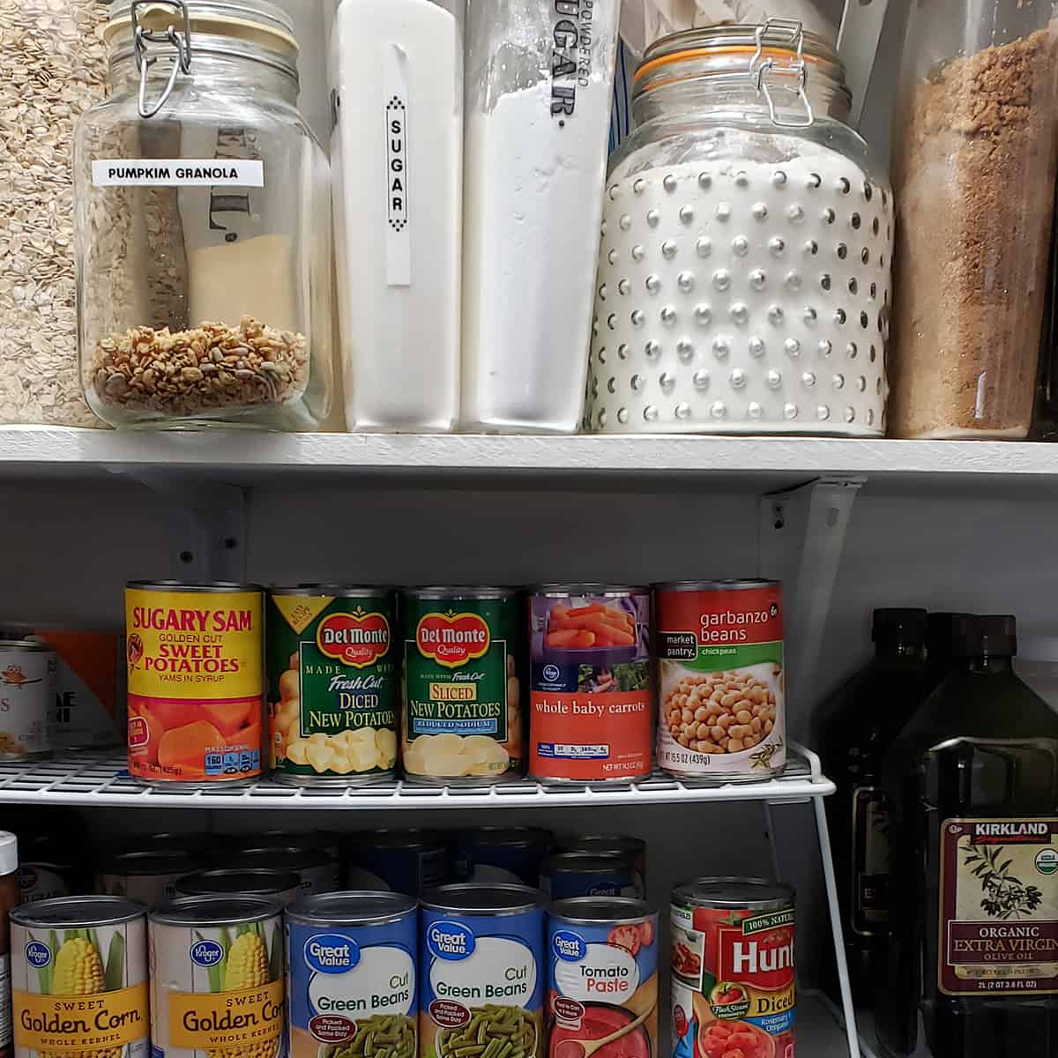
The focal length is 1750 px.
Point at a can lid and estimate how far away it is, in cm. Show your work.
Position in the image: (79, 911)
Edge pixels: (11, 914), (146, 909)
Apparent size = √((146 - 11)² + (914 - 909)²) = 135 px
Physical size ≈ 7.5 cm
Depth = focal length · physical size / apparent size = 1750 · 7.5 / 135 = 97.2 cm
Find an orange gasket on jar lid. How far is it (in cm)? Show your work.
Position in the image: (715, 55)
Edge pixels: (637, 70), (825, 57)
Apparent size = √((825 - 637)² + (70 - 57)²) = 188 px
Physical size ≈ 10.7 cm
Depth = focal length · physical size / apparent size = 1750 · 10.7 / 188 = 99.6 cm
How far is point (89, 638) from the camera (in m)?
1.105
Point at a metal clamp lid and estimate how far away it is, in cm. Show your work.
Position in the image: (782, 69)
Edge pixels: (772, 18), (792, 127)
Apparent size = √((792 - 772)² + (127 - 18)²) = 111 px
Physical size ≈ 6.2 cm
Depth = focal length · physical size / apparent size = 1750 · 6.2 / 111 = 97.7 cm
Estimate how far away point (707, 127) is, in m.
0.982
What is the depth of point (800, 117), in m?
0.993
